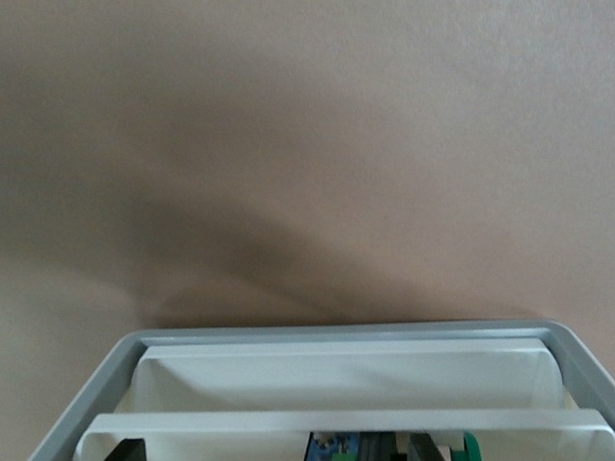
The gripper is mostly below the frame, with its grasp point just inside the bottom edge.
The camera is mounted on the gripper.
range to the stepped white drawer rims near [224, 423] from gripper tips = 60 mm.
